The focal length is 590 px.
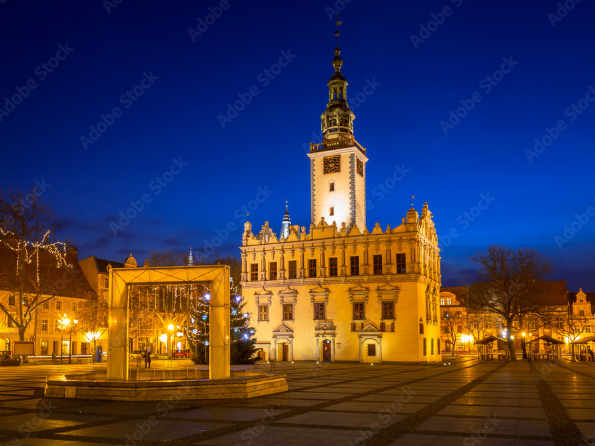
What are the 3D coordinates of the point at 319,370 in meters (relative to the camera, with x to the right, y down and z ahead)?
(1.54, 10.28, 40.94)

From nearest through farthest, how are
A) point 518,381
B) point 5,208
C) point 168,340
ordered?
point 518,381, point 5,208, point 168,340

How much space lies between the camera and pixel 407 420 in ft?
47.0

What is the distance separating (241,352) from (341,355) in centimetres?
1798

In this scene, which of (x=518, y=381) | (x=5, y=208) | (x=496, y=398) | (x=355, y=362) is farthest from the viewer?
(x=355, y=362)

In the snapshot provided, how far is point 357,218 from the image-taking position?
216 feet

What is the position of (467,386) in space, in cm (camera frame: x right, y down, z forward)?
(749, 720, 2586)

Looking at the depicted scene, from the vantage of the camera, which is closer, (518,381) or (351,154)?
(518,381)

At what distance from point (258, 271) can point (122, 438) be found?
52.3 m

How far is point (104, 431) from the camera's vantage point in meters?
12.5

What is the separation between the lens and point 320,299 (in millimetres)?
60228

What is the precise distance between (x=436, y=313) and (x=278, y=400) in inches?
1946

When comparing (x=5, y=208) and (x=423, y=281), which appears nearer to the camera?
(x=5, y=208)

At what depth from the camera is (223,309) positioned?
2029cm

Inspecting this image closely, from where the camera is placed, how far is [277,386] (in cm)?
2095

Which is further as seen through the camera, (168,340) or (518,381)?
(168,340)

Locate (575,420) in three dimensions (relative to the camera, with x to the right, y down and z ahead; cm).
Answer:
(685, 488, 1446)

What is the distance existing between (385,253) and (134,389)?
141 ft

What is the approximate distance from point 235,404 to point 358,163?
53.1 m

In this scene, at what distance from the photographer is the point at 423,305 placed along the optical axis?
58.9 m

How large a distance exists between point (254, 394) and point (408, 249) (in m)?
40.5

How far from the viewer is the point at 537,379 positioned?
30628 millimetres

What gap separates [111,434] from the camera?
12.1m
